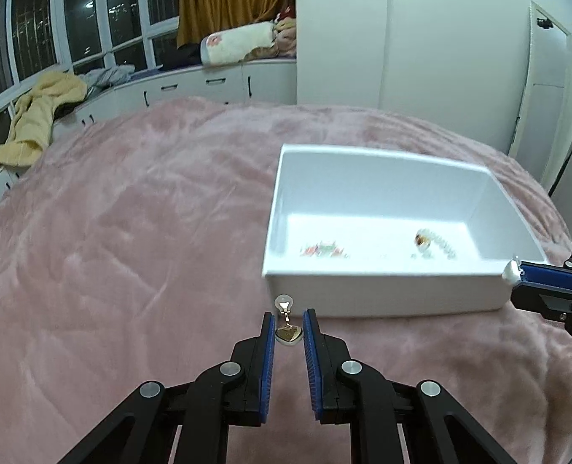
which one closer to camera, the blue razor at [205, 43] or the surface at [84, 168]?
I can't find the blue razor in this picture.

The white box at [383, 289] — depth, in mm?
The white box at [383, 289] sits about 193 mm away.

